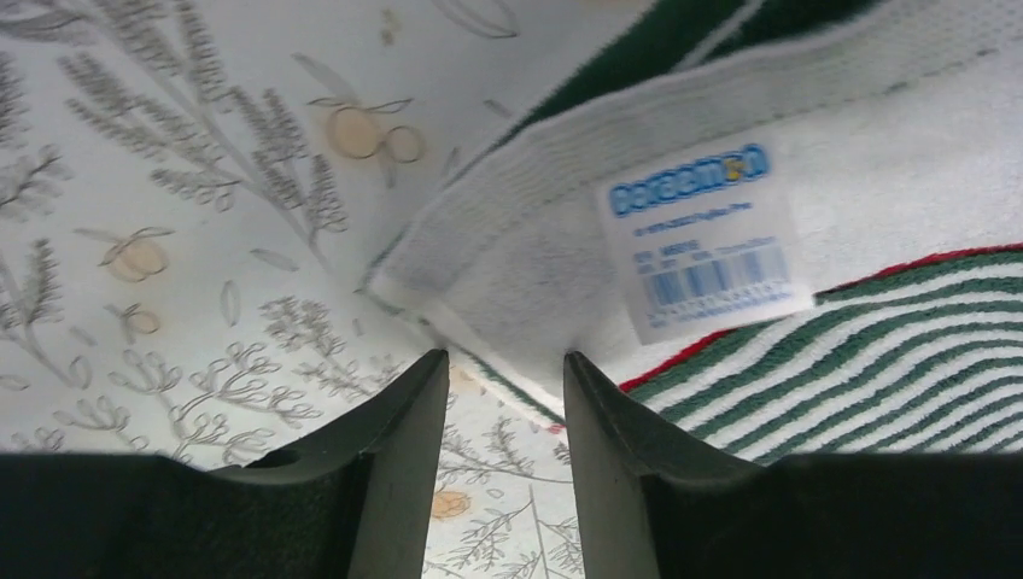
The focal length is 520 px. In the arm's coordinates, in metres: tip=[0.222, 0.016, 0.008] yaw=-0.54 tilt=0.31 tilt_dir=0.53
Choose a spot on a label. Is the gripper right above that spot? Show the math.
Label: at (694, 210)
Spot straight below the gripper: (503, 356)
Error right in the picture ≈ 0.048 m
Error up in the picture ≈ 0.045 m
Picture right, in the arm's axes = (cos(yaw), sin(yaw)) = (cos(-0.54), sin(-0.54)) = (0.858, -0.514)
Picture up, in the arm's axes = (-sin(yaw), cos(yaw)) = (0.514, 0.858)
Move = error right * picture right + error up * picture up = 0.048 * (0.858, -0.514) + 0.045 * (0.514, 0.858) = (0.064, 0.014) m
New position = tip + move = (0.222, 0.016) + (0.064, 0.014) = (0.286, 0.030) m
Distance to move = sqrt(0.064^2 + 0.014^2) = 0.066 m
Lined up (within 0.02 m)? 0.066 >= 0.02, so no
